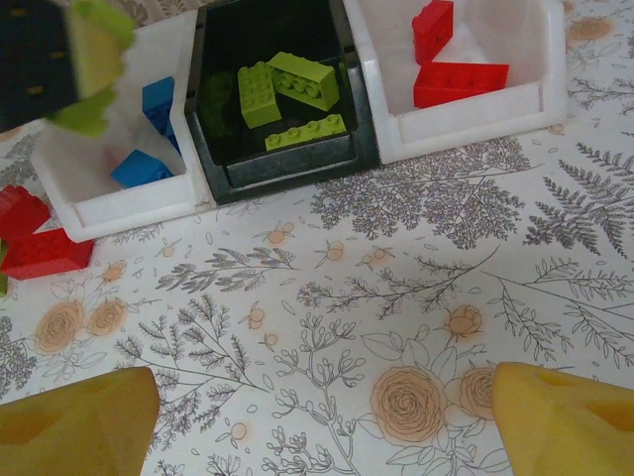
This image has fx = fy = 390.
Input: To bring the red lego seen at (441, 83) to the middle of the view, should the viewport pan right or left?
Output: Right
Input: With x counting up from the image's left edge, would assigning the green lego seen at (309, 81)'s x to the red lego seen at (441, 83) by mistake give an x that is too small or too large?
Output: Too small
Input: Which side of the blue lego seen at (157, 93) is the green lego seen at (309, 81) not on, right or left?
Output: Left
